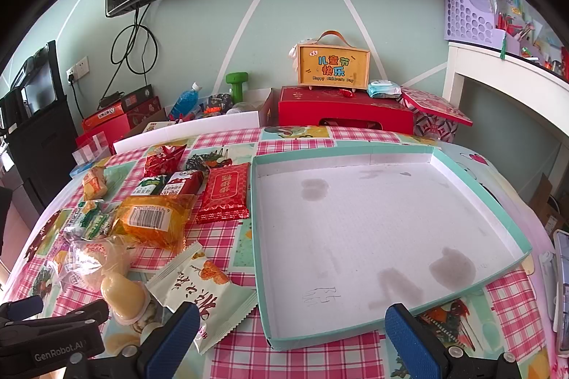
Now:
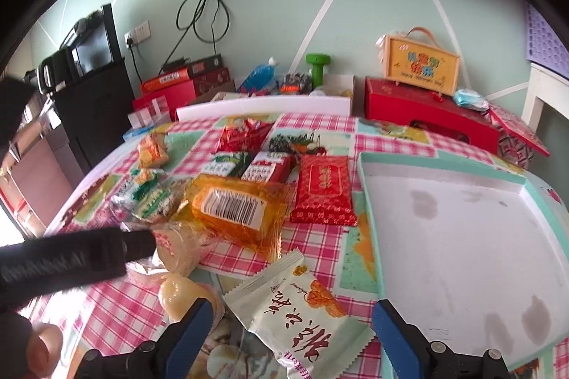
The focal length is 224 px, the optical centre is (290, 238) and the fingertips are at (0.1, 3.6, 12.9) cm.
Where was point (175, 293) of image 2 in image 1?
[111, 285]
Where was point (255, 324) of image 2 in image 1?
[167, 299]
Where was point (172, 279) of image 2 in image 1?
[108, 275]
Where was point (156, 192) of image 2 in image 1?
[98, 217]
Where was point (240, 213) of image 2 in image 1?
[153, 220]
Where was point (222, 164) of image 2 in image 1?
[146, 186]
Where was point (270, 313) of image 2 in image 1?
[175, 289]
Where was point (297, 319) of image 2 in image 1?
[193, 290]
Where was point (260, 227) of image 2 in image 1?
[168, 229]
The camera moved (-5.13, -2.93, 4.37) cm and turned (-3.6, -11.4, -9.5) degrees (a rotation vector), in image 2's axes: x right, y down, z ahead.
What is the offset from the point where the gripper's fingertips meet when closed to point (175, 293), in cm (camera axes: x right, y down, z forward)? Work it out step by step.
In image 1: (111, 285)
Lens distortion: significant, but it mostly cancels in the depth
Corrected for the turn = (111, 285) rotated by (3.6, 11.4, 9.5) degrees = (172, 243)
Shift in y = 243 - 293 = -50 px
Pixels from centre = 243 - 238 = 5 px
Depth = (focal length * move down - pixels from centre * move ahead) / shift = (224 * (-2.93) - 5 * 4.37) / (-50) = (-656.32 - 21.85) / (-50) = -678.17 / (-50) = 13.6 cm
Right of the camera ~ -7.9 cm
Down from the camera ~ 3.8 cm
Offset = (right, down, depth) - fingertips = (-7.9, 3.8, 13.6) - (0.1, 3.6, 12.9) = (-8.0, 0.2, 0.7) cm
If I closed now, would that point be between the fingertips? no
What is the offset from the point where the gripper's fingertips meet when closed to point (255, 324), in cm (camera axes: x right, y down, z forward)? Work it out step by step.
In image 1: (167, 299)
Lens distortion: significant, but it mostly cancels in the depth
Corrected for the turn = (167, 299) rotated by (3.6, 11.4, 9.5) degrees = (215, 264)
Shift in y = 264 - 324 = -60 px
Pixels from centre = 264 - 238 = 26 px
Depth = (focal length * move down - pixels from centre * move ahead) / shift = (224 * (-2.93) - 26 * 4.37) / (-60) = (-656.32 - 113.62) / (-60) = -769.94 / (-60) = 12.8 cm
Right of the camera ~ -2.1 cm
Down from the camera ~ 5.2 cm
Offset = (right, down, depth) - fingertips = (-2.1, 5.2, 12.8) - (0.1, 3.6, 12.9) = (-2.2, 1.6, -0.1) cm
If I closed now, would that point be between the fingertips? maybe
